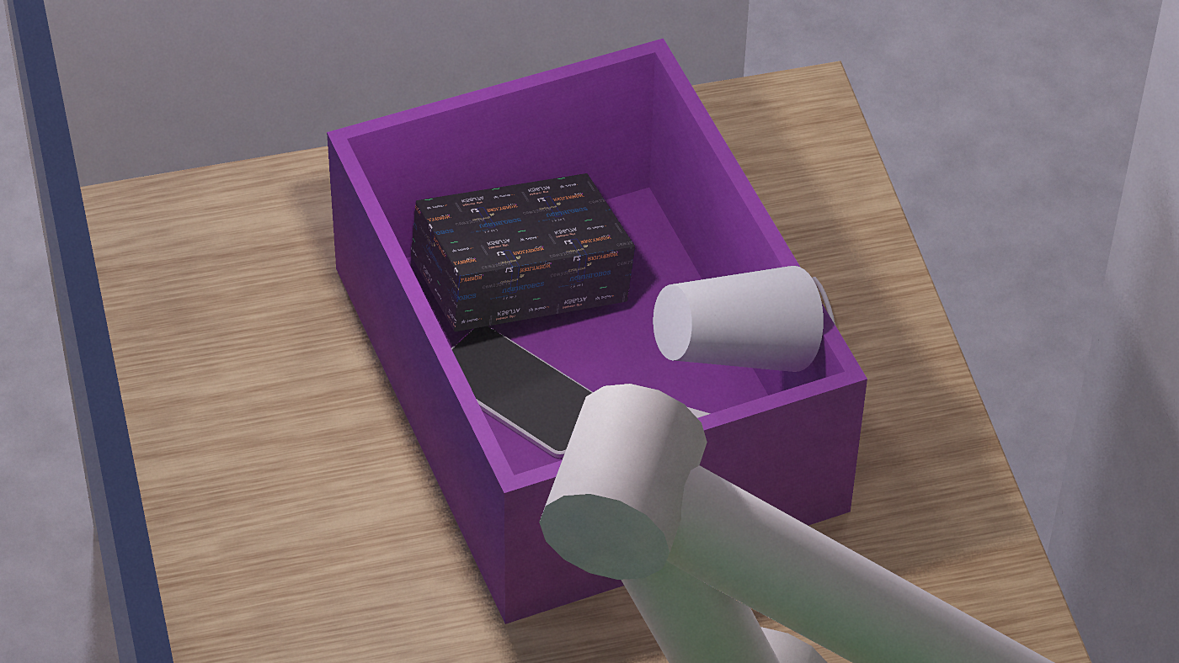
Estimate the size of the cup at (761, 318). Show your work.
Actual span ≈ 13.1 cm
Edges: (653, 318), (823, 318)
Apparent span = 823 − 653 = 170 px
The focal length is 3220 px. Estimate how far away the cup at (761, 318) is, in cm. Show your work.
Depth = focal length × actual span / apparent span = 3220 × 13.1 / 170 = 248.1 cm
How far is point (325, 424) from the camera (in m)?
2.660
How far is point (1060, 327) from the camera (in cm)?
394.5
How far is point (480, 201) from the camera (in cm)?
271.7
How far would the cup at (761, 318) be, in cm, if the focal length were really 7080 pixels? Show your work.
Depth = focal length × actual span / apparent span = 7080 × 13.1 / 170 = 545.6 cm
